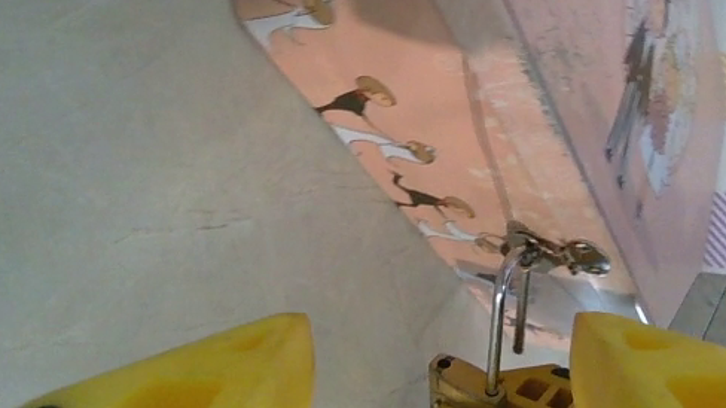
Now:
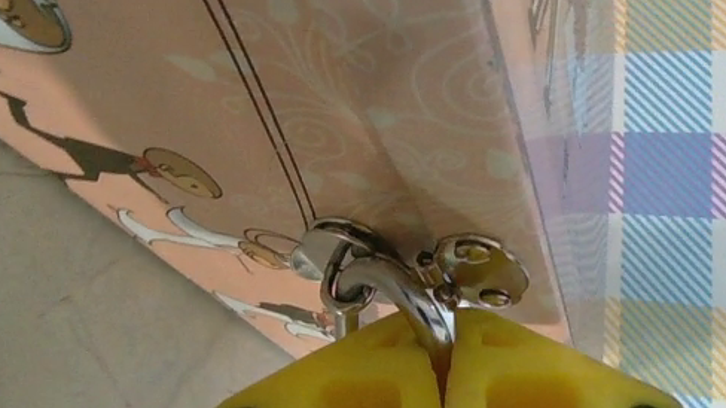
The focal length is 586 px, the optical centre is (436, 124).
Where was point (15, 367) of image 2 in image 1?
[379, 281]
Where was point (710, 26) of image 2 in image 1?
out of view
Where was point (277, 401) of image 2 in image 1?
on the gripper
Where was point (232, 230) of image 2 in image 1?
[474, 232]
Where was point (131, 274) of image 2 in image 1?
[418, 250]
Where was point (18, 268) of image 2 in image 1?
[383, 237]
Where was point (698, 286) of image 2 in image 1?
out of view
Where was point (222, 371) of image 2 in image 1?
[452, 315]
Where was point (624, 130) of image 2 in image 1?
out of view
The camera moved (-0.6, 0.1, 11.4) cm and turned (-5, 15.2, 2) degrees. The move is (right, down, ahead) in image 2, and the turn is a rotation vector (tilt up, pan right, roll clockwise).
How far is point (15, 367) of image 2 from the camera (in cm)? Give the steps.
In image 1: (379, 281)
Lens distortion: small
With the camera's turn undone = (379, 281) rotated by (5, -15.2, -2) degrees = (222, 240)
Parallax in x = 222 − 15 = 207 px
Pixels from centre = 222 − 436 = -214 px
Depth = (focal length × move right − pixels from centre × move ahead) ÷ parallax = (586 × (-0.6) − (-214) × 11.4) ÷ 207 = (-351.6 − (-2439.6)) ÷ 207 = 2088 ÷ 207 = 10.1 cm
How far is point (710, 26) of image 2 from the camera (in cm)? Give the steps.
In image 1: out of view, so can't triangulate
Estimated depth ≈ 62.2 cm
